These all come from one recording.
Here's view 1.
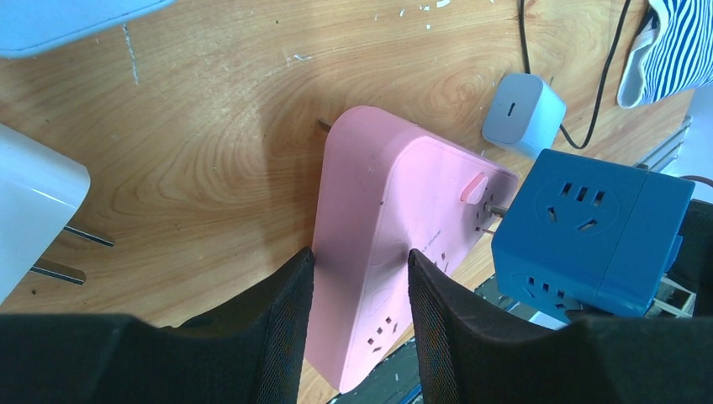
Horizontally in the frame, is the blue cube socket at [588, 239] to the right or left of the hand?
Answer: right
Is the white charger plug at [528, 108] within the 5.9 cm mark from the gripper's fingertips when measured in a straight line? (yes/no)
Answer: no
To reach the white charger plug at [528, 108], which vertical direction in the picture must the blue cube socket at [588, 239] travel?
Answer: up
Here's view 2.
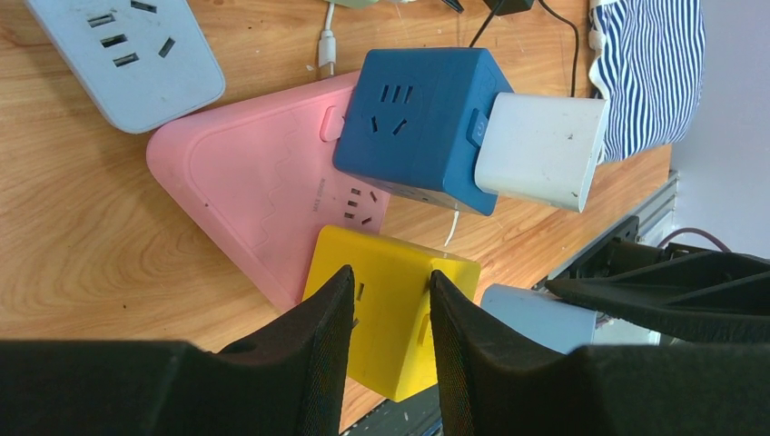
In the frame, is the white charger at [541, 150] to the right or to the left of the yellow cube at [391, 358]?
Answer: right
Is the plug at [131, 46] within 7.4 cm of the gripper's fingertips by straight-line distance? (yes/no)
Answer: no
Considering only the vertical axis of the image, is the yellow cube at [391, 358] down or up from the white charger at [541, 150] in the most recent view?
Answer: down
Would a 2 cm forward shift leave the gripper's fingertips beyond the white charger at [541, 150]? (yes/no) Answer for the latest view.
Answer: no
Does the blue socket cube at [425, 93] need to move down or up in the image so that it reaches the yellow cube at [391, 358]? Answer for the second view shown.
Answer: down
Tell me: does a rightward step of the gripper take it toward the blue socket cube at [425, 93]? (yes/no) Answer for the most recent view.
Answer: yes
